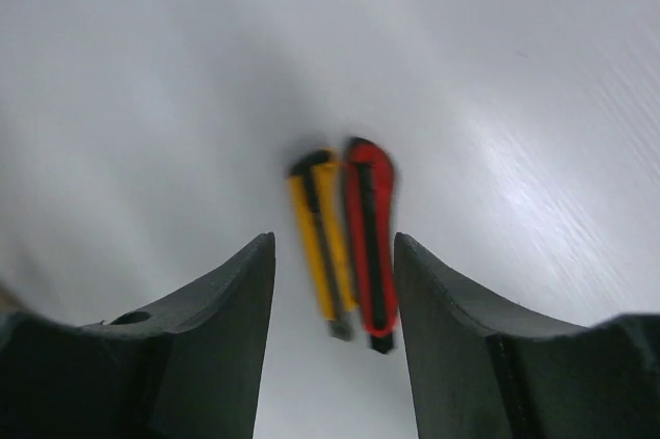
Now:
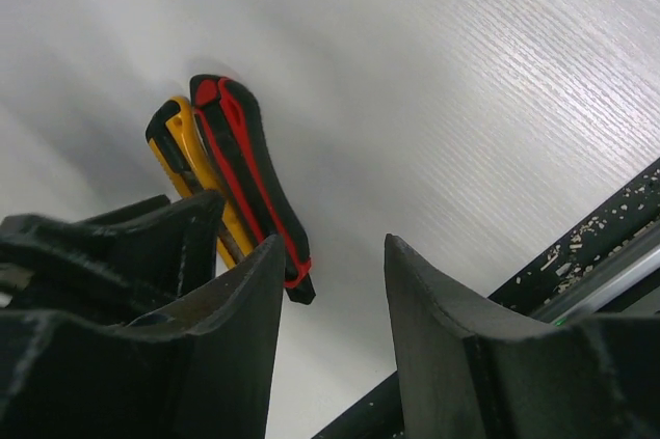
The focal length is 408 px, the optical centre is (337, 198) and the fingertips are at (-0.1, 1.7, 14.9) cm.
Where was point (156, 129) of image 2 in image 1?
[303, 169]
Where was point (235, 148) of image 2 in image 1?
[373, 206]
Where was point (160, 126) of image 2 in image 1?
[308, 168]
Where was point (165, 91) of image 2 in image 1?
[324, 142]
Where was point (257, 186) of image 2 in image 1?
[378, 243]
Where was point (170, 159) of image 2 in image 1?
[305, 198]
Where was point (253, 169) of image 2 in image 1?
[382, 227]
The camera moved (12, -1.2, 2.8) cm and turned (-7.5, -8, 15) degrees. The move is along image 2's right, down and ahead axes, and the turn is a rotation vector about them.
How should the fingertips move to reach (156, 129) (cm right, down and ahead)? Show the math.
Same point in image 1: (303, 169)
Lens distortion: small
Corrected for the turn = (303, 169) rotated by (7.5, 8, -15) degrees = (346, 118)
Parallax in x = 346 - 156 = 190 px
Pixels from centre = 346 - 337 = 9 px
Depth = (focal length * move right - pixels from centre * move ahead) / parallax = (408 * 12 - 9 * 2.8) / 190 = (4896 - 25.2) / 190 = 4870.8 / 190 = 25.6 cm
Right of the camera: about -11.5 cm
Down from the camera: about -4.4 cm
From the fingertips = (right, down, depth) - fingertips = (-11.5, -4.4, 25.6) - (-0.1, 1.7, 14.9) = (-11.4, -6.1, 10.7) cm
Would closing now pinch that exact spot? no
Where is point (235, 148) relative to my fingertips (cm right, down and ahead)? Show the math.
Same point in image 1: (373, 206)
Lens distortion: small
Corrected for the turn = (373, 206) rotated by (7.5, 8, -15) degrees = (425, 135)
Parallax in x = 425 - 235 = 190 px
Pixels from centre = 425 - 337 = 88 px
Depth = (focal length * move right - pixels from centre * move ahead) / parallax = (408 * 12 - 88 * 2.8) / 190 = (4896 - 246.4) / 190 = 4649.6 / 190 = 24.5 cm
Right of the camera = (x - centre x) * depth / focal length = (235 - 337) * 24.5 / 408 = -6.1 cm
Down from the camera = (y - centre y) * depth / focal length = (148 - 198) * 24.5 / 408 = -3.0 cm
From the fingertips = (right, down, depth) - fingertips = (-6.1, -3.0, 24.5) - (-0.1, 1.7, 14.9) = (-6.0, -4.7, 9.6) cm
Would closing now pinch that exact spot? no
